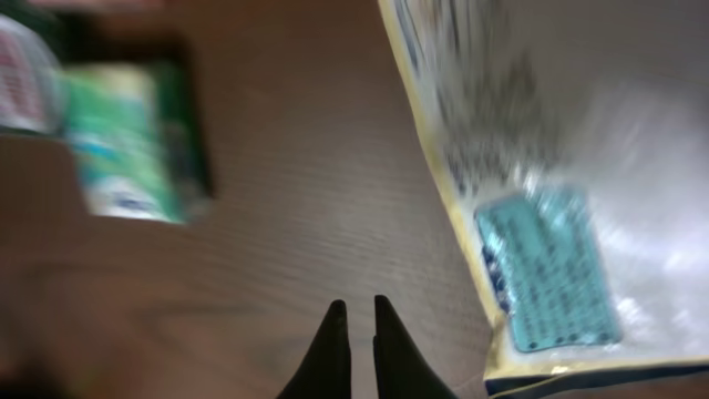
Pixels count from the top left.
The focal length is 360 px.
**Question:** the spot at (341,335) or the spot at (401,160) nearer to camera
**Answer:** The spot at (341,335).

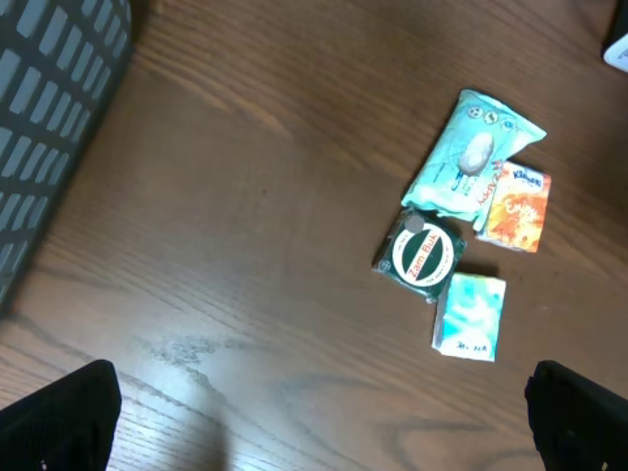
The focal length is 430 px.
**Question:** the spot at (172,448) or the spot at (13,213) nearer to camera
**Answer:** The spot at (13,213).

